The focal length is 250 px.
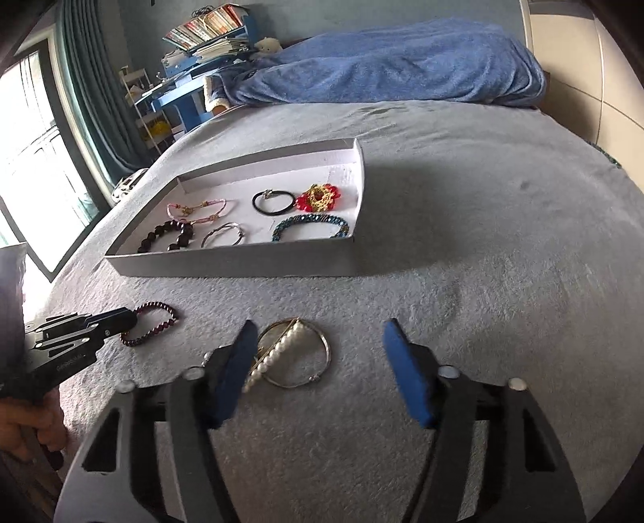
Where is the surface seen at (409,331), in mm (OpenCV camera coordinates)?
(54, 40, 137)

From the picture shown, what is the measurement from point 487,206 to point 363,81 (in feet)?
2.500

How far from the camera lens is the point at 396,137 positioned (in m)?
0.366

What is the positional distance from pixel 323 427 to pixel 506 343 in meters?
0.116

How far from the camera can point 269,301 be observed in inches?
6.81

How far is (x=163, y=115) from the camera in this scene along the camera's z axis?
1580 millimetres

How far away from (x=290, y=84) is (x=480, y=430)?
106.1 centimetres

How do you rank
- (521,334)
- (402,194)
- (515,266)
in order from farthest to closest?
(402,194) > (515,266) > (521,334)

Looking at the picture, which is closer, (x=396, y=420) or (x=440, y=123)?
(x=396, y=420)

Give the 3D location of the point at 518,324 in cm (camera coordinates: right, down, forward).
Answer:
(12.8, 3.9, 11.7)

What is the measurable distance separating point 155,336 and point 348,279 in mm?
164

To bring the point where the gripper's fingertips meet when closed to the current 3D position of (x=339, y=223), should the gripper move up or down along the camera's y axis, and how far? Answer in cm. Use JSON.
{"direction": "up", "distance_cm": 7.1}

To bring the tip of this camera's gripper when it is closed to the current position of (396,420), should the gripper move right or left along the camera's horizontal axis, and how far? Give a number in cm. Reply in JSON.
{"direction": "right", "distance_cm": 3.8}

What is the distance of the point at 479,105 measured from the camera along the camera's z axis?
0.536m

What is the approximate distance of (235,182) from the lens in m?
0.330

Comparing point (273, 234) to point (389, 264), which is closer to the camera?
point (389, 264)

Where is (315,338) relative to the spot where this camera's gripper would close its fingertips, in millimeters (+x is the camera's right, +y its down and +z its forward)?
(-3, 9, 17)

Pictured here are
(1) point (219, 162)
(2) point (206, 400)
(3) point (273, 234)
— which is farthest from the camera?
(1) point (219, 162)

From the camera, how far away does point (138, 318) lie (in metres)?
0.186

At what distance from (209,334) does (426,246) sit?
0.177 metres

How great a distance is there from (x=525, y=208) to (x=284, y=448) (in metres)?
0.294

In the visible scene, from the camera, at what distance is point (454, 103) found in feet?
1.809

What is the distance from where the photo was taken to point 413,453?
87mm

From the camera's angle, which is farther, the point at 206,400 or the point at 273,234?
the point at 273,234

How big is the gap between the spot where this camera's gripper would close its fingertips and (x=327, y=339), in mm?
18

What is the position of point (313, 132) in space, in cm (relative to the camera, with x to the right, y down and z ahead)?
(-1.2, -26.3, 44.8)

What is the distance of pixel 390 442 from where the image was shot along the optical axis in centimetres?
9.4
